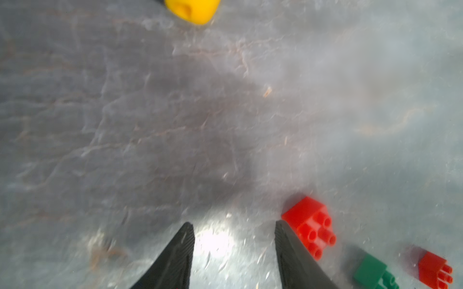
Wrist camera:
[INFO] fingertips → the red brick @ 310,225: 2.7 inches.
